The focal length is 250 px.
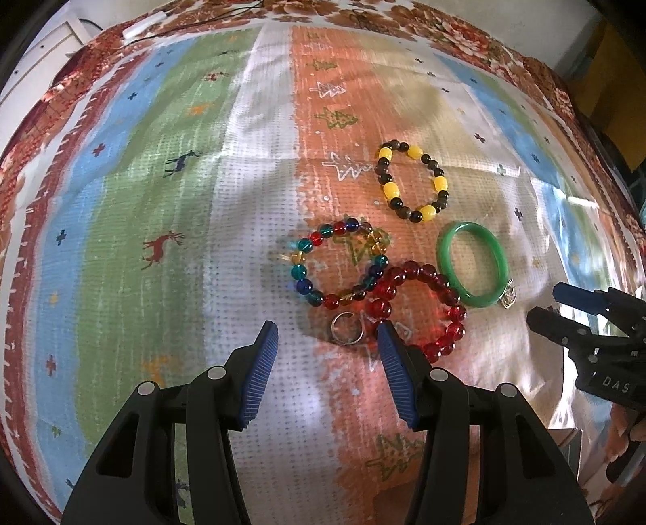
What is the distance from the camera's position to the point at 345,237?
168 mm

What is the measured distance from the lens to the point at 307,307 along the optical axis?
14.5 centimetres

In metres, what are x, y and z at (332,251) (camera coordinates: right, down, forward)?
(0.004, -0.010, 0.162)

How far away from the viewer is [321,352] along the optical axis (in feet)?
0.450

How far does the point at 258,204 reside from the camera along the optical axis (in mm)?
165

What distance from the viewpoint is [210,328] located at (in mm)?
129

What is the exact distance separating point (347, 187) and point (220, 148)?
0.366ft

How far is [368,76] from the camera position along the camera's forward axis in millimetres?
258

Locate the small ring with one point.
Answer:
(346,330)

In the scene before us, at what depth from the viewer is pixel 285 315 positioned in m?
0.141

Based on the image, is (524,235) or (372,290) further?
(524,235)

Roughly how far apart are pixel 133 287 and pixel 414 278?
193 millimetres

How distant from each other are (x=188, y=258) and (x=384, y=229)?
0.448 feet

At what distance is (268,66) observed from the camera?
0.239 meters

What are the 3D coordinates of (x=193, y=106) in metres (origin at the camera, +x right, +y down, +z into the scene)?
(-0.143, -0.171, 0.195)

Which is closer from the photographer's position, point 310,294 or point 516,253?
point 310,294

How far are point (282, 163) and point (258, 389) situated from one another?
0.531 ft

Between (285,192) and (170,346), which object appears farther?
(285,192)
